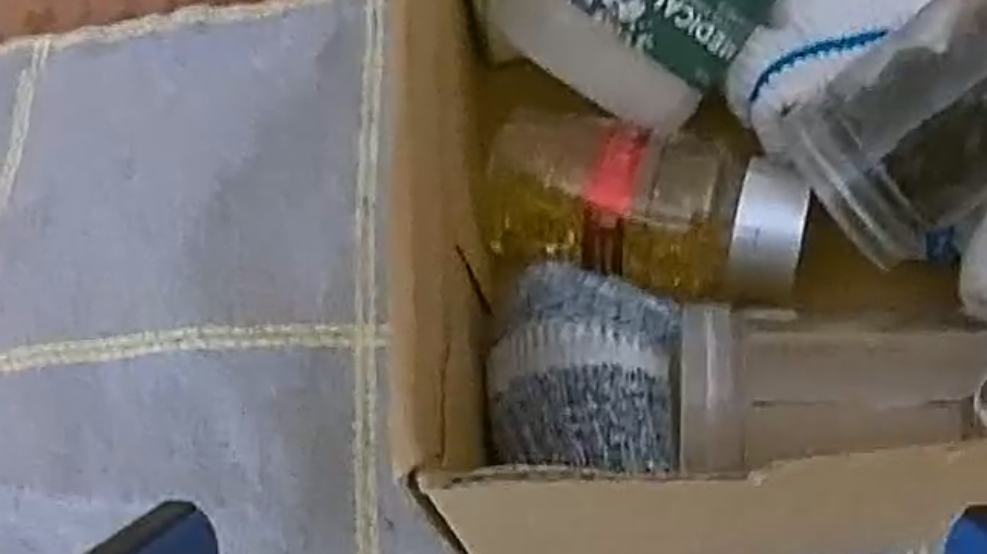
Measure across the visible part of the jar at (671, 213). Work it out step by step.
Actual span ≈ 9.3 cm
Opposite edges: (485, 174), (803, 241)
Apparent span = √((803 − 485)² + (241 − 174)²) = 325 px
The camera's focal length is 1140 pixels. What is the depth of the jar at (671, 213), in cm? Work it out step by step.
Depth = focal length × actual span / apparent span = 1140 × 9.3 / 325 = 32.6 cm
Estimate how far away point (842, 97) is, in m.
0.30
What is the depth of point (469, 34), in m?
0.37
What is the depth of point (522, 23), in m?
0.33
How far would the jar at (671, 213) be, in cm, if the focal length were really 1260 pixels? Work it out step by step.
Depth = focal length × actual span / apparent span = 1260 × 9.3 / 325 = 36.1 cm
